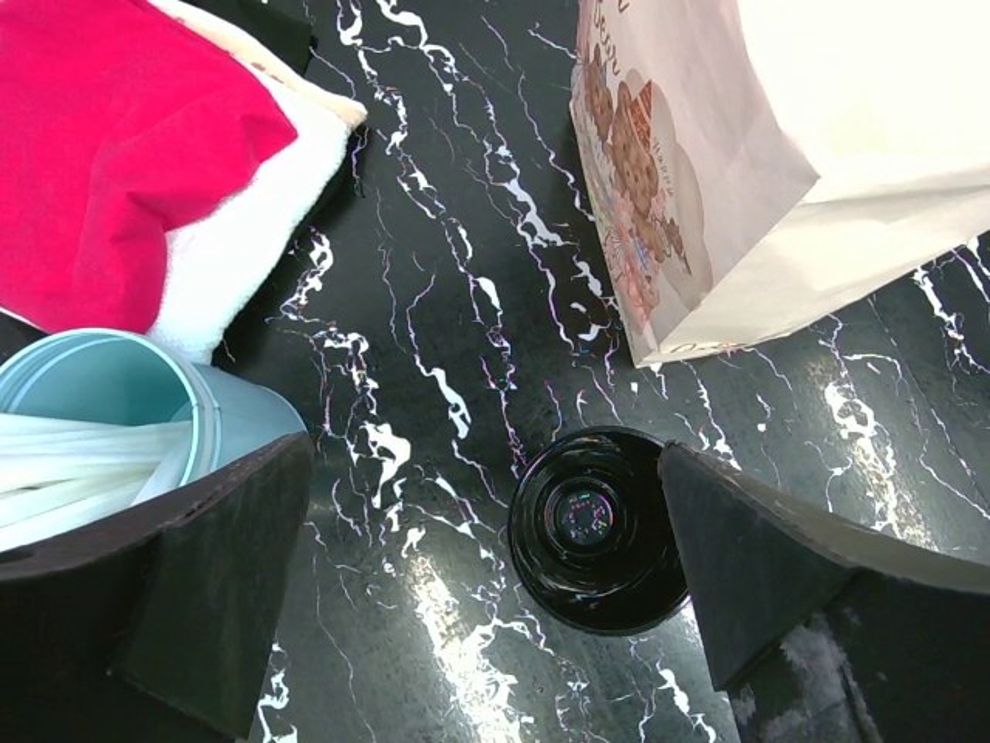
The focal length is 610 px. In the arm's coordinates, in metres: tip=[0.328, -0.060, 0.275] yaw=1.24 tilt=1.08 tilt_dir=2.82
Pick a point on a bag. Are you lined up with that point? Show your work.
Bag: pixel (785, 154)
Going straight down, the gripper lands at: (500, 491)
Offset right in the image ≈ 0.083 m
Offset up in the image ≈ 0.086 m
Image right, in the arm's axes = (cos(yaw), sin(yaw)) = (cos(1.24), sin(1.24)) = (0.325, 0.946)
Image up, in the arm's axes = (-sin(yaw), cos(yaw)) = (-0.946, 0.325)
Move = offset right * image right + offset up * image up = 0.083 * (0.325, 0.946) + 0.086 * (-0.946, 0.325) = (-0.054, 0.106) m
Goal = tip + move = (0.328, -0.060) + (-0.054, 0.106) = (0.274, 0.046) m
Length of the move = sqrt((-0.054)^2 + 0.106^2) = 0.119 m
Lined up (within 0.02 m)? 0.119 >= 0.02, so no
